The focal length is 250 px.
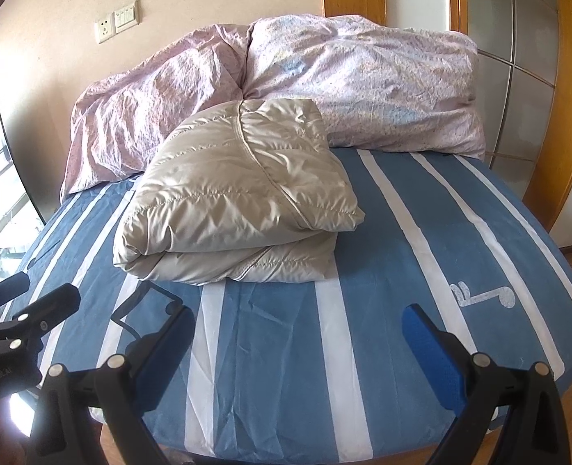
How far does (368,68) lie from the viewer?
0.421 meters

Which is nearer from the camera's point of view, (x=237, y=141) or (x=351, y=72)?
(x=237, y=141)

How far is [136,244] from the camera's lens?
0.715 ft

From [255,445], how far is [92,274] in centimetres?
34.6

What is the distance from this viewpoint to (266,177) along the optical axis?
254mm

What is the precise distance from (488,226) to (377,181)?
214 mm

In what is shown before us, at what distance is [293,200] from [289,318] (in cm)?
11.7

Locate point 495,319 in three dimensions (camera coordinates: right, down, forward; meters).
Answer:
(0.237, 0.098, 0.199)

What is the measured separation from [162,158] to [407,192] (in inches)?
15.01

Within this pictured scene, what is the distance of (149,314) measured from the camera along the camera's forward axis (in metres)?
0.258

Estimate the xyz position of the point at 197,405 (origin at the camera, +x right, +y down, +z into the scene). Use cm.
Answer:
(-8.3, 15.6, 17.9)

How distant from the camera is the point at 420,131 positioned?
0.467 meters

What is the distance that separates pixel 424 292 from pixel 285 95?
18.20 inches

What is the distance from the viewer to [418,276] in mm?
263

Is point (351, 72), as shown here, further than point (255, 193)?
Yes

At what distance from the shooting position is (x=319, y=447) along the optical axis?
14.6 cm

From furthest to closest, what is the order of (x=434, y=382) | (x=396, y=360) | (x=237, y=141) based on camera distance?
(x=237, y=141), (x=396, y=360), (x=434, y=382)

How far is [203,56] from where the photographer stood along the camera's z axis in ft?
1.452

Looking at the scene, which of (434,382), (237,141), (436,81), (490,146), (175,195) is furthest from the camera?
(490,146)

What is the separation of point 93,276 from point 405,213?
496 millimetres

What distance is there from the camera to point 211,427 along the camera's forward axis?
6.42 inches

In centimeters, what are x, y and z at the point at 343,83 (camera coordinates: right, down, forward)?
(11.4, -30.7, 44.2)

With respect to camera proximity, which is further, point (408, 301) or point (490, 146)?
point (490, 146)
